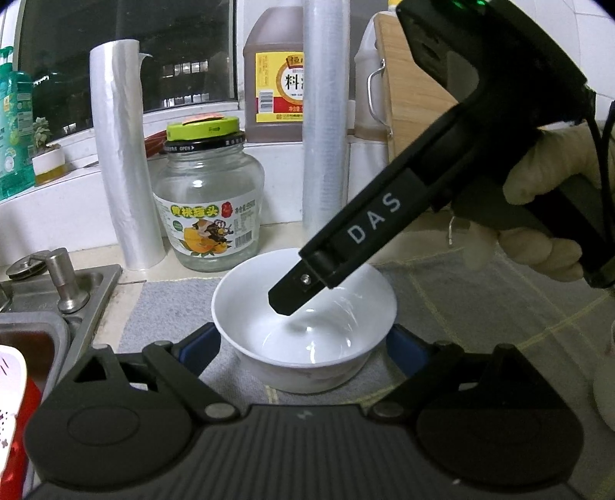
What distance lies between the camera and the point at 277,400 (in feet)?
0.52

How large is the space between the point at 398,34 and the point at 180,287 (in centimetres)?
38.9

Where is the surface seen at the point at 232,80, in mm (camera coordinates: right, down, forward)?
(-113, -282, 385)

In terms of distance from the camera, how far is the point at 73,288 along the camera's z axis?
0.767 ft

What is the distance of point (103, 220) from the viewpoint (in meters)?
0.32

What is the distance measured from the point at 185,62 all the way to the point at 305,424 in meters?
0.50

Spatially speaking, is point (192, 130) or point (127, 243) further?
point (127, 243)

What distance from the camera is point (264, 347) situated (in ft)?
0.59

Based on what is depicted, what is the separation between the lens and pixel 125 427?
0.148 ft

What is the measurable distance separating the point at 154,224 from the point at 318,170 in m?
0.18

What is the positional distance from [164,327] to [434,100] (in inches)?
15.08

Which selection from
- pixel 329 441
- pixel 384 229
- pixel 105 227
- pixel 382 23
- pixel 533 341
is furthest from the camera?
pixel 105 227

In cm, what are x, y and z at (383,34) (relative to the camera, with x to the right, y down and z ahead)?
(9.8, -27.3, 26.1)

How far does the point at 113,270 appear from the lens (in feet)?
0.90

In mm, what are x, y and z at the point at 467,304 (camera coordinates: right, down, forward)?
(154, 44, 234)

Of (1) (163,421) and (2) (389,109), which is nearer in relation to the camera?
(1) (163,421)

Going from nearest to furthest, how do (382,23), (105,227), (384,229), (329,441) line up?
(329,441), (384,229), (382,23), (105,227)

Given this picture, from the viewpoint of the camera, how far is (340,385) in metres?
0.17

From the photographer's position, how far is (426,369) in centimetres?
7.5

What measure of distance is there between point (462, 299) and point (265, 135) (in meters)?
0.30

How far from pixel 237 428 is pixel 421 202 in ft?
0.26

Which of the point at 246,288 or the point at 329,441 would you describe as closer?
the point at 329,441

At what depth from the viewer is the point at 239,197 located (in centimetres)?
24.9
